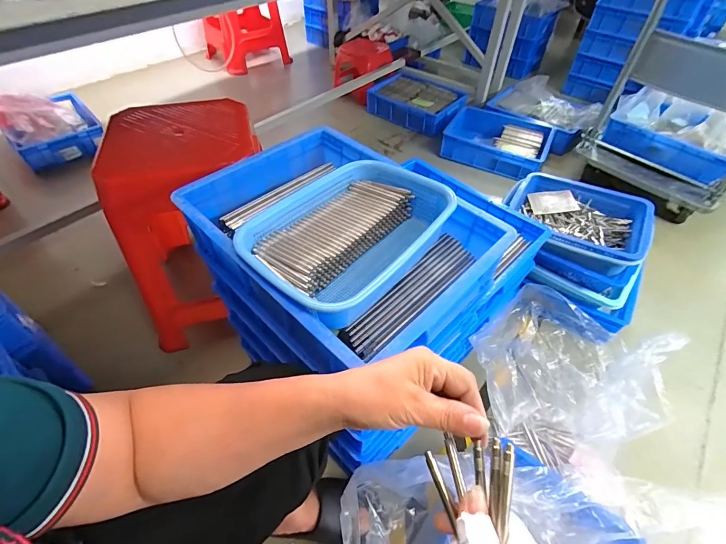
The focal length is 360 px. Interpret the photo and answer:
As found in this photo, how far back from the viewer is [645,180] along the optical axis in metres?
1.24

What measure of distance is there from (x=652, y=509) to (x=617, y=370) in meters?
0.27

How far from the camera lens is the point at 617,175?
129.3cm

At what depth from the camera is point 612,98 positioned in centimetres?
121.6

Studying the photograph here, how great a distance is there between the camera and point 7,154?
1439 mm

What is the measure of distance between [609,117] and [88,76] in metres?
2.40

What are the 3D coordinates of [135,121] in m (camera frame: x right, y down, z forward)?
(-0.461, -0.304, 0.735)

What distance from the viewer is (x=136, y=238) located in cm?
73.2

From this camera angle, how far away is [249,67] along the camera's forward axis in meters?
2.10

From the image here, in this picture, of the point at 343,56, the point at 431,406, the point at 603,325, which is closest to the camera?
the point at 431,406

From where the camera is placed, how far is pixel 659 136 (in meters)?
1.21

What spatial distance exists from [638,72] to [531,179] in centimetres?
56.5

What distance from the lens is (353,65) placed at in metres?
1.89

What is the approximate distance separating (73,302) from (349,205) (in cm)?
89.6

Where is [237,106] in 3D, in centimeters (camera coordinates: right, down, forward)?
(-26.8, -35.5, 77.8)

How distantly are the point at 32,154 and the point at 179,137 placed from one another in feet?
3.23

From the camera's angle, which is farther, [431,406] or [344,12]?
[344,12]

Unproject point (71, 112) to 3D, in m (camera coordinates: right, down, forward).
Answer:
(-1.085, -0.594, 1.350)

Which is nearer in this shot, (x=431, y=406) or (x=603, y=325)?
(x=431, y=406)

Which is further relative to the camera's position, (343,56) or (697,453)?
(343,56)

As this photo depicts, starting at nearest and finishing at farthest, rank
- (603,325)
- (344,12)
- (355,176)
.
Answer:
(355,176) < (603,325) < (344,12)

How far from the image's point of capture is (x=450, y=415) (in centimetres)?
27.0

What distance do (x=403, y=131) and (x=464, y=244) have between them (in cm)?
133.8
